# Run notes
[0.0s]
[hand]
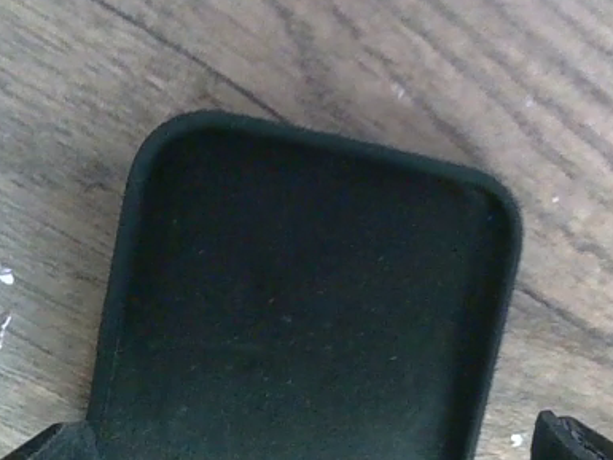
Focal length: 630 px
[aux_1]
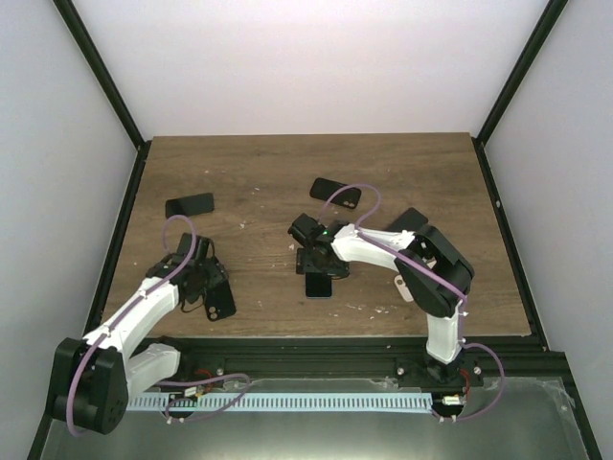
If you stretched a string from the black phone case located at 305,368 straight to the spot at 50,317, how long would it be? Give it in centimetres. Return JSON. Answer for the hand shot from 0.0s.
{"result_cm": 5.0}
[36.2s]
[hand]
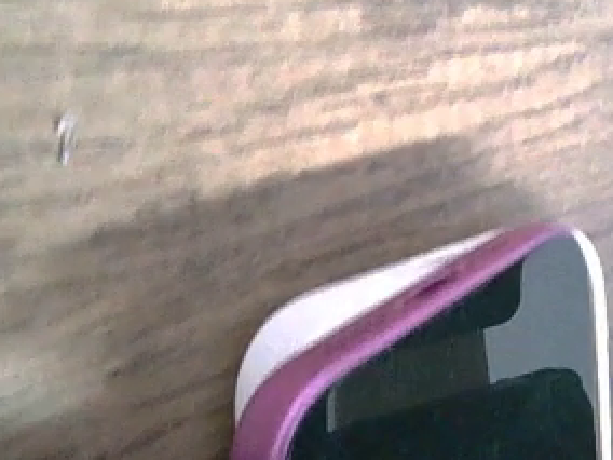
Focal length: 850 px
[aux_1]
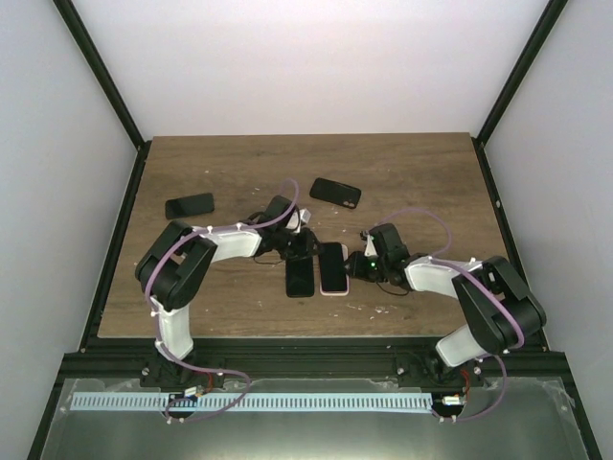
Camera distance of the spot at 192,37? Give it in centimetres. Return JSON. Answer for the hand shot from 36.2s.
{"result_cm": 10.6}
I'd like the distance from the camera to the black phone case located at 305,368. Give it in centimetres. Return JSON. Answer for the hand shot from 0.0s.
{"result_cm": 12.7}
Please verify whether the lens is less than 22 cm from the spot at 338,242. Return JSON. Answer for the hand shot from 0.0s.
{"result": true}
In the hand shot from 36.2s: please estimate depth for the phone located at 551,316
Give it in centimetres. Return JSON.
{"result_cm": 12.4}
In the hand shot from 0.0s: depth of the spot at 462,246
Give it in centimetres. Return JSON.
{"result_cm": 13.2}
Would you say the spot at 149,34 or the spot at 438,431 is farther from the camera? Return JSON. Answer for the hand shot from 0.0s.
{"result": "spot at 438,431"}
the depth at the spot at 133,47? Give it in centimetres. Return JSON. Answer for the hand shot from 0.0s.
{"result_cm": 11.3}
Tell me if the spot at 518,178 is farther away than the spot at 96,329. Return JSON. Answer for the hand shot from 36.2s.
{"result": true}
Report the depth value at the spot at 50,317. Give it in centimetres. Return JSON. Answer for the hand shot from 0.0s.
{"result_cm": 11.4}
